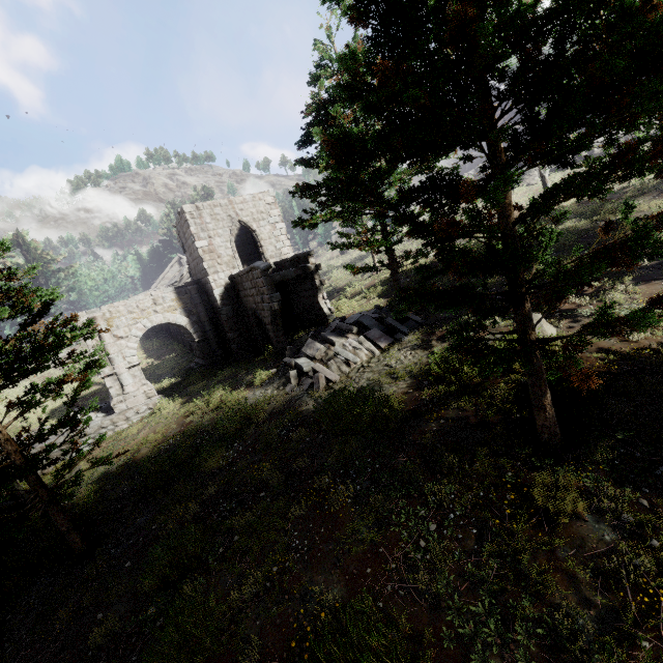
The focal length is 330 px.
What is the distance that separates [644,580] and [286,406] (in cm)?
952

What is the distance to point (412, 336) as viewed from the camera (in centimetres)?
1262

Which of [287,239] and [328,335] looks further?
[287,239]

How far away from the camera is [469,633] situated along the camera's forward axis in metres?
4.12

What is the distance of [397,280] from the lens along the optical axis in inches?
569

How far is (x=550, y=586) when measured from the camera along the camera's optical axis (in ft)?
13.8

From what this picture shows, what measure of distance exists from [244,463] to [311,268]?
37.6ft

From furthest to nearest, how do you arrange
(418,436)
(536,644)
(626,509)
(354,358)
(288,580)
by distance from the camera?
1. (354,358)
2. (418,436)
3. (288,580)
4. (626,509)
5. (536,644)

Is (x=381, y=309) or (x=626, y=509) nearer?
(x=626, y=509)

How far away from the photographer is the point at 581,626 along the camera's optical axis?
383 cm

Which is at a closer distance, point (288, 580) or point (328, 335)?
point (288, 580)

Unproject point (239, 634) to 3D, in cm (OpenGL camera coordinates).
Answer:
(-140, -463, -507)

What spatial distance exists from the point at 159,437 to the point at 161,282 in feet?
102

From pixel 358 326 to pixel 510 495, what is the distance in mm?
9516

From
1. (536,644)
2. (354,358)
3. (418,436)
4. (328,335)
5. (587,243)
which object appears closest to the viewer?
(536,644)

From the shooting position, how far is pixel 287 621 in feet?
16.0

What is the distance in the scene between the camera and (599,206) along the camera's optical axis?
65.5ft

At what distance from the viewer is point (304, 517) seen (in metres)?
6.57

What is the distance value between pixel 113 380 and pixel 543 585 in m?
21.9

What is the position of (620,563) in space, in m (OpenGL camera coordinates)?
(3.57, -2.86, -4.10)

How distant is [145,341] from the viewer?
36062mm

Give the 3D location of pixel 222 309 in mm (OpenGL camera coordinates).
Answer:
(-6769, 1379, -20531)

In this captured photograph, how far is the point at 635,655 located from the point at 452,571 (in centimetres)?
197
